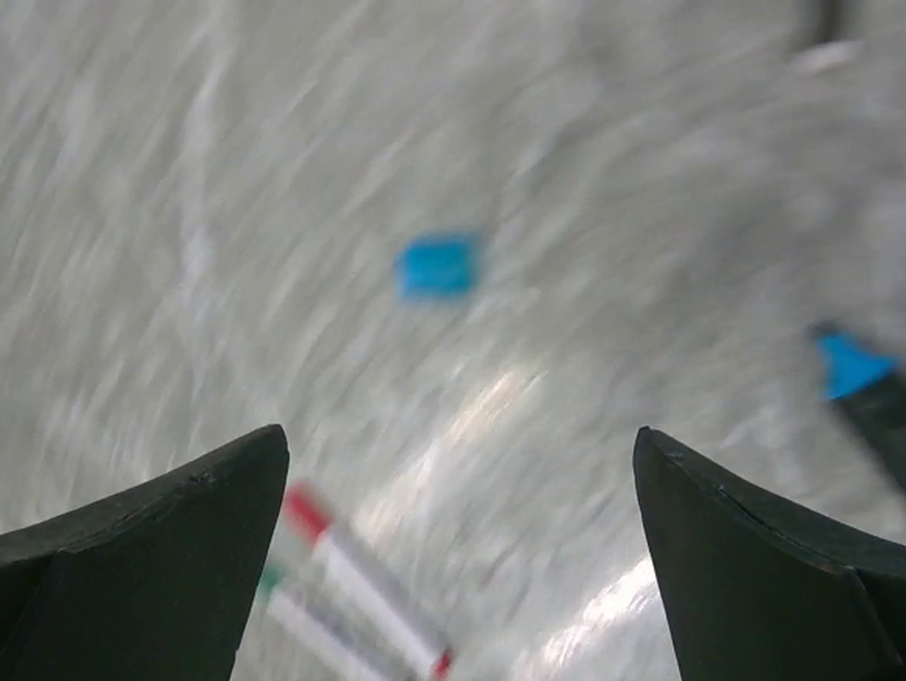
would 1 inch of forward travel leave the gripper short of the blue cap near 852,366 Yes
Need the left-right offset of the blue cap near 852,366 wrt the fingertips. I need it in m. Right by 0.144 metres
